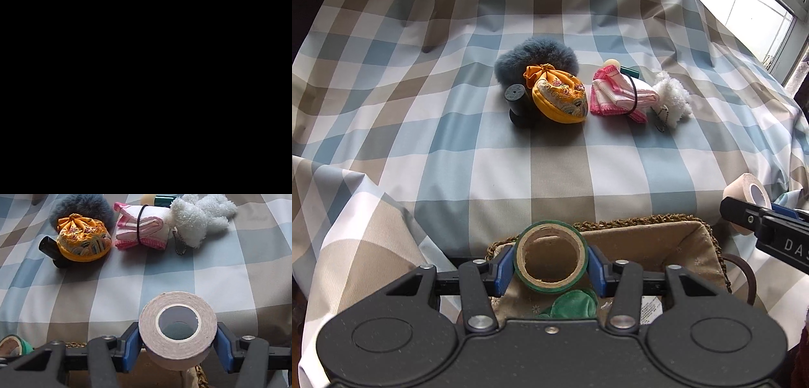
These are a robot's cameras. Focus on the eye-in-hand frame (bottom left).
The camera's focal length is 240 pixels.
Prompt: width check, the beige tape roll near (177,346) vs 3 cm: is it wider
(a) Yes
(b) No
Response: a

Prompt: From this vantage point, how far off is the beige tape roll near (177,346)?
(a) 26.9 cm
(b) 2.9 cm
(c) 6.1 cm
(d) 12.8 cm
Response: d

